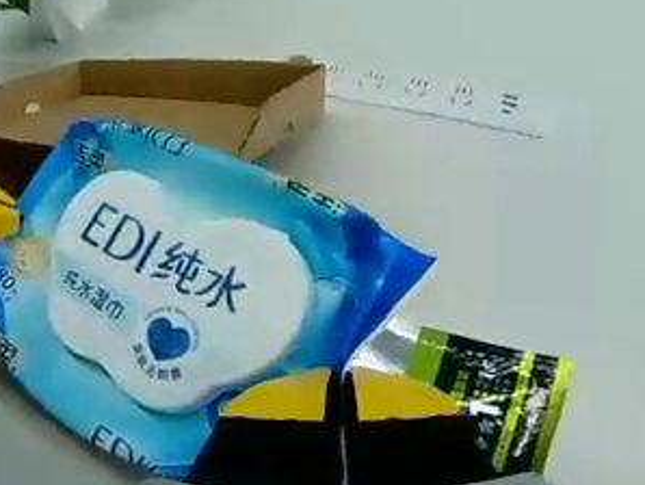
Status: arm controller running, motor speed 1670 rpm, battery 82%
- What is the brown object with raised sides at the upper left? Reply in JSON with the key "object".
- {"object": "cardboard box"}
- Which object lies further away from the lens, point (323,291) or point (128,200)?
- point (128,200)
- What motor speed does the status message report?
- The status message reports a motor speed of 1670 rpm.
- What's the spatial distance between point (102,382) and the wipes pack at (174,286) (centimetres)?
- 4.3 cm
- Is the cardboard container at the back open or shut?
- Open at the top
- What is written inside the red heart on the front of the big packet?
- The heart on the packet is blue, not red, and no writing can be made out inside it.
